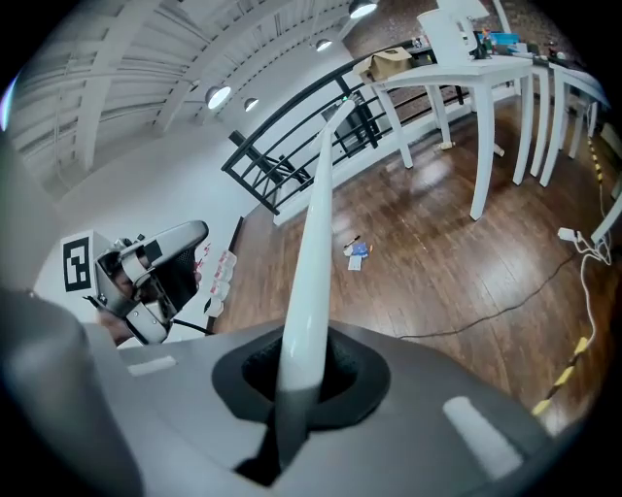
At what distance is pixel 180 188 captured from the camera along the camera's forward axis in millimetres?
2098

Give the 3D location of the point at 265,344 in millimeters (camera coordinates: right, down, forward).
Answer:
(-22, 53, 67)

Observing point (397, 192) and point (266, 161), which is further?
point (266, 161)

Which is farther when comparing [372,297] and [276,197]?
[276,197]

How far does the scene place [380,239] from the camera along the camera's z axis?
3.085ft

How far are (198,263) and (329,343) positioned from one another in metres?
2.370

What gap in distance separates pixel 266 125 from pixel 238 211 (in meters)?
2.473

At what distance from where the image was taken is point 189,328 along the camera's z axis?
1404 mm

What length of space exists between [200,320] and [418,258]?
2.407m

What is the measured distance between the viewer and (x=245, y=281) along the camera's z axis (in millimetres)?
1754

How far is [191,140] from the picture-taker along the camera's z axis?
271.1 centimetres

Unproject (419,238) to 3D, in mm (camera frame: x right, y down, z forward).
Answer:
(685, -39, 768)

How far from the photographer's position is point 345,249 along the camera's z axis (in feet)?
3.550

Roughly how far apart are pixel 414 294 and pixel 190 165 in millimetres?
4113

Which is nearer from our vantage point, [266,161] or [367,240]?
[367,240]

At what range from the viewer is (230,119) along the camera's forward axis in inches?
172.14

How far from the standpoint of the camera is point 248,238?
247.1 cm

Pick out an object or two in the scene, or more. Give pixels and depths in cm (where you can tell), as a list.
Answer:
- trash (358, 250): 100.6 cm
- handle (316, 215)
